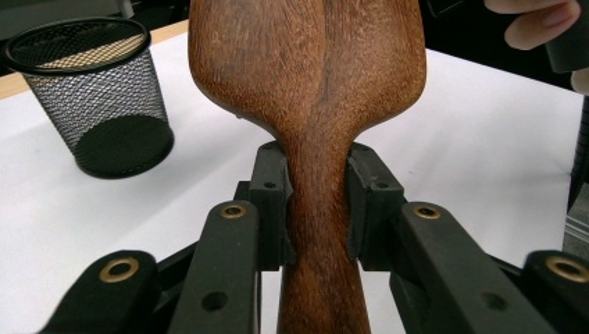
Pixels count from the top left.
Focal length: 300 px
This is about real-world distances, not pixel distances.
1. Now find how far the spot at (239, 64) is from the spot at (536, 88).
about 467 mm
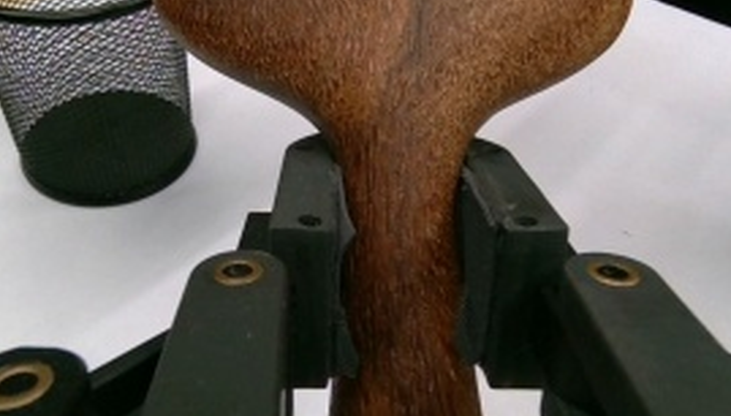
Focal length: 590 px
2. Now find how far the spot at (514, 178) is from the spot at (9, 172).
about 269 mm
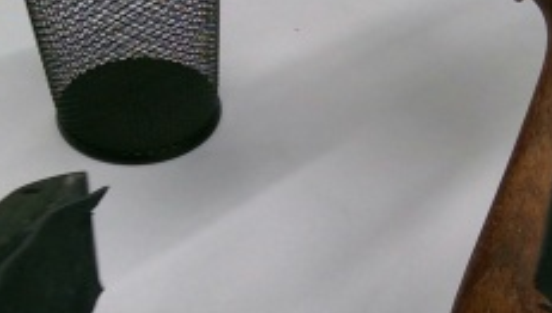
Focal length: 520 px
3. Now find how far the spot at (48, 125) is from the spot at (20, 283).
about 213 mm
